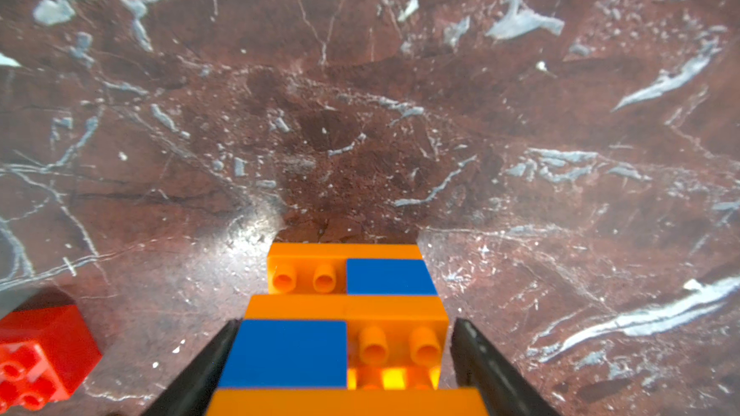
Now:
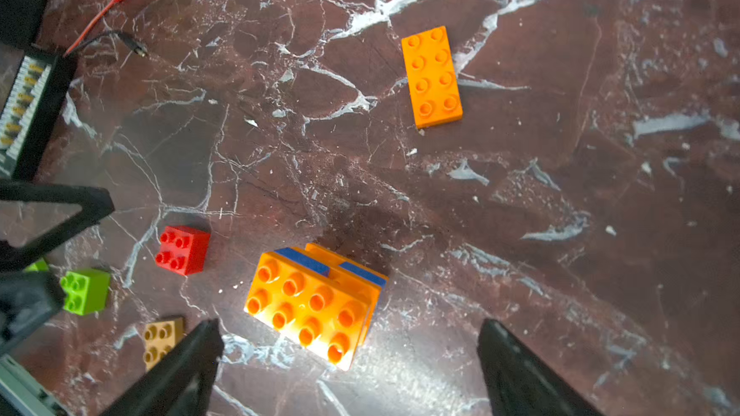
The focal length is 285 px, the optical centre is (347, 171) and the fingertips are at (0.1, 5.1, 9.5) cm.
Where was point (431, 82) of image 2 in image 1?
out of view
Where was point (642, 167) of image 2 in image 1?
out of view
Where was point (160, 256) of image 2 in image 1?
out of view
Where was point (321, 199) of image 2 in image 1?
[257, 170]
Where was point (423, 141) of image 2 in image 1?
out of view
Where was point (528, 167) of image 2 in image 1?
out of view
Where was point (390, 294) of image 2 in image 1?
[426, 262]
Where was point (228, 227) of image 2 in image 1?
[102, 282]
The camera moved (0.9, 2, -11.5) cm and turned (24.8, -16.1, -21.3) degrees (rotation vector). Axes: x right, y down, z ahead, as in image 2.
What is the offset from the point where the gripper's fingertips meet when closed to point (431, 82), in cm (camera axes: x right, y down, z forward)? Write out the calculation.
In image 1: out of view, so can't triangulate
Depth ~ 20.2 cm
Right of the camera ~ 6.0 cm
Down from the camera ~ -5.9 cm
Offset = (right, down, depth) - fingertips = (6.0, -5.9, 20.2) - (0.1, 5.1, 9.5) = (5.9, -11.0, 10.7) cm
Would closing now pinch that exact spot? no
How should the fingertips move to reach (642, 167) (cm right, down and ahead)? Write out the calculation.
In image 1: out of view, so can't triangulate
Depth ~ 16.9 cm
Right of the camera = (x - centre x) * depth / focal length = (642 - 347) * 16.9 / 285 = 17.5 cm
Down from the camera = (y - centre y) * depth / focal length = (167 - 171) * 16.9 / 285 = -0.2 cm
Offset = (right, down, depth) - fingertips = (17.5, -0.2, 16.9) - (0.1, 5.1, 9.5) = (17.4, -5.3, 7.4) cm
Would closing now pinch that exact spot? no
